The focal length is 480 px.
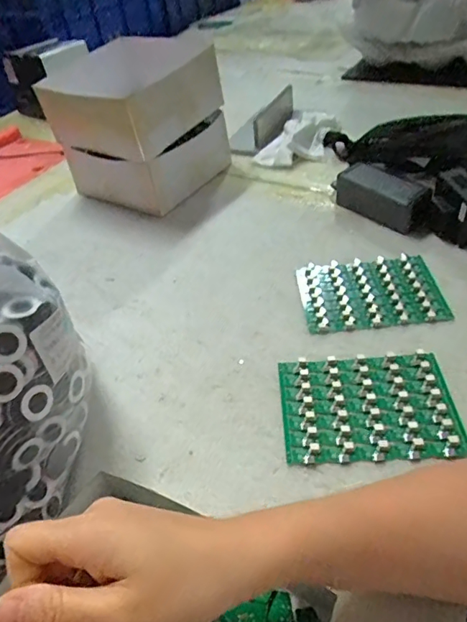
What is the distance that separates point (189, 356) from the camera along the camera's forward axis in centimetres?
52.6

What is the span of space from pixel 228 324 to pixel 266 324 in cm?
4.5

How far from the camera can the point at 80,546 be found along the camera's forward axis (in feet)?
0.776

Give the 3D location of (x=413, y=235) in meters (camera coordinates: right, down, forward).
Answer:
(0.245, -0.102, 0.653)

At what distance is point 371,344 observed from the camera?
1.677 feet

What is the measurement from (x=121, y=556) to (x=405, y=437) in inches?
11.13

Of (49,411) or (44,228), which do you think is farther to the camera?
(44,228)

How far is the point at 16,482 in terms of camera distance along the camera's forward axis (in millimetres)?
356

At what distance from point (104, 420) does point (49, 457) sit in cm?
9.5

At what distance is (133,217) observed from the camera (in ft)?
2.464

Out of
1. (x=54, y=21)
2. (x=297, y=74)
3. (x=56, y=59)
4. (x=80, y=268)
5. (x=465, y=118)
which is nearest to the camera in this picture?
(x=80, y=268)

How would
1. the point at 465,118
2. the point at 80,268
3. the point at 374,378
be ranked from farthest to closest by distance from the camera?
the point at 465,118 → the point at 80,268 → the point at 374,378

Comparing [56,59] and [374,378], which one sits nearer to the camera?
[374,378]

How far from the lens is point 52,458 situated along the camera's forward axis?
1.253 ft

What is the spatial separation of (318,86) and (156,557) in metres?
1.073

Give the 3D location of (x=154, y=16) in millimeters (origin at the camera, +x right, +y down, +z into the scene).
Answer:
(-235, -873, 1420)

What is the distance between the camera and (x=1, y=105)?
156.5 centimetres

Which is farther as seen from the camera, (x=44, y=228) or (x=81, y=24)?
(x=81, y=24)

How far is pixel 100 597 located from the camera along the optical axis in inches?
9.01

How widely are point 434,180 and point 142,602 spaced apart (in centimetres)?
56.3

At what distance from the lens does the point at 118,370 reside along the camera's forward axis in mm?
520

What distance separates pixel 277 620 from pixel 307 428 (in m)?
0.158

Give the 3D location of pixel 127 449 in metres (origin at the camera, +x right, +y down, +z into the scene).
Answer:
(-0.099, 0.129, 0.446)
